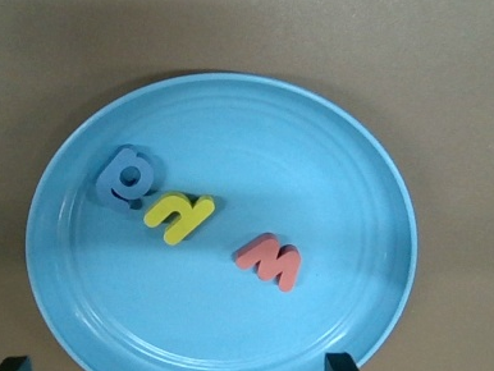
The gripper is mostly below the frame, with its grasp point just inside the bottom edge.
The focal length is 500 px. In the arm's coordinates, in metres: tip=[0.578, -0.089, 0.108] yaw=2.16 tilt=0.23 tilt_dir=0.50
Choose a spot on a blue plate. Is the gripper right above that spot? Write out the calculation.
Blue plate: pixel (179, 329)
Going straight down, the gripper lands at: (193, 231)
Error right in the image ≈ -0.010 m
Error up in the image ≈ -0.065 m
Image right, in the arm's axes = (cos(yaw), sin(yaw)) = (cos(2.16), sin(2.16)) = (-0.556, 0.831)
Image up, in the arm's axes = (-sin(yaw), cos(yaw)) = (-0.831, -0.556)
Move = error right · image right + error up · image up = -0.010 · (-0.556, 0.831) + (-0.065) · (-0.831, -0.556) = (0.060, 0.028) m
New position = tip + move = (0.578, -0.089) + (0.060, 0.028) = (0.638, -0.061) m
Length of the move = √(0.060² + 0.028²) = 0.066 m
Lined up (within 0.02 m)? 0.066 ≥ 0.02, so no
